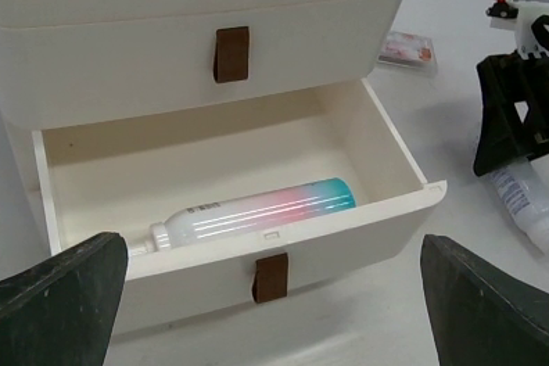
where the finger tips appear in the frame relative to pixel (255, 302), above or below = above
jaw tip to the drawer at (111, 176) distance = 28.3 cm
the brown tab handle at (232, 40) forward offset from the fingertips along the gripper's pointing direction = 19.1 cm
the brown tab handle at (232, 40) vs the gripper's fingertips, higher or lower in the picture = higher
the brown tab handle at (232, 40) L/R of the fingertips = left
